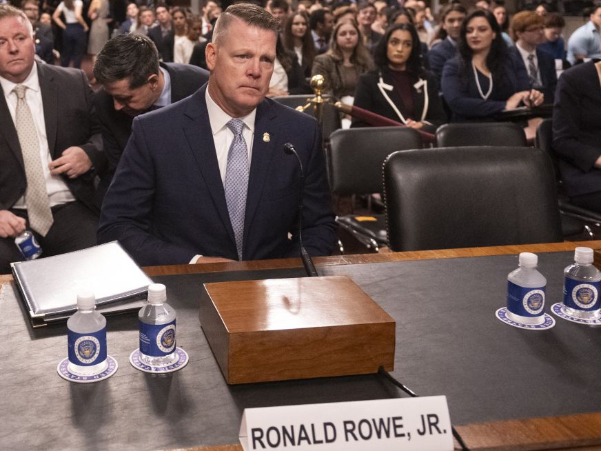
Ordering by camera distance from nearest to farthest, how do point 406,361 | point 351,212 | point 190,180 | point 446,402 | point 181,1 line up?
point 446,402
point 406,361
point 190,180
point 351,212
point 181,1

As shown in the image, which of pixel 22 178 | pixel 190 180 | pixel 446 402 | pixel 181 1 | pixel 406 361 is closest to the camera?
pixel 446 402

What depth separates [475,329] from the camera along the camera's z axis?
4.67 feet

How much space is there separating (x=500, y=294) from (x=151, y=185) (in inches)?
39.6

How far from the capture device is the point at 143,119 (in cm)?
217

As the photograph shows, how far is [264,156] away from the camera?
7.07 feet

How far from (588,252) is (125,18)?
15.6 m

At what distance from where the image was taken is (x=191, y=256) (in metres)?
2.00

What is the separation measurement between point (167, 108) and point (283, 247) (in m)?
0.50

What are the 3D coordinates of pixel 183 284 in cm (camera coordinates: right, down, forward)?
(-24, 12, 166)

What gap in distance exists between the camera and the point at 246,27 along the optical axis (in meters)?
2.06

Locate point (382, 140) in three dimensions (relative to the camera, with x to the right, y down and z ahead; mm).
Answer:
(347, -358, 3345)

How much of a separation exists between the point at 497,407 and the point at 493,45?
12.9ft

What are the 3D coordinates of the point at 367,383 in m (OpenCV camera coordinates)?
(0.10, 0.24, 1.21)

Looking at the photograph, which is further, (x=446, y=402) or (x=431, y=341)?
(x=431, y=341)

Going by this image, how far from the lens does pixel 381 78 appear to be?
15.1ft

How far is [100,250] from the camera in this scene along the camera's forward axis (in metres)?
1.71

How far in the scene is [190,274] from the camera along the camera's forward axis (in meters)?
1.73

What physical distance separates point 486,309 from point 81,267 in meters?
0.82

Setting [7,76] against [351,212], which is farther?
[351,212]

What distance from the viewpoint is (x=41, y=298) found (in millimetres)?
1487

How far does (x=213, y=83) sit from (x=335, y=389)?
1.19 meters

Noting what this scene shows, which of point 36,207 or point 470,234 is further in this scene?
point 36,207
